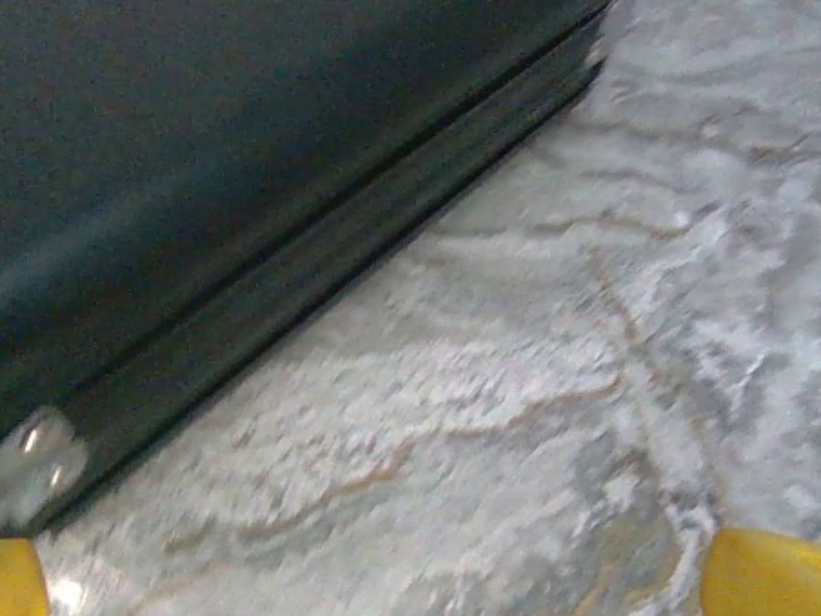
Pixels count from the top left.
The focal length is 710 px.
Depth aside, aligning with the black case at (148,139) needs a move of 3.4 cm to the left and 4.8 cm up.
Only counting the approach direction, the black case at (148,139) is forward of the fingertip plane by 3.9 cm.
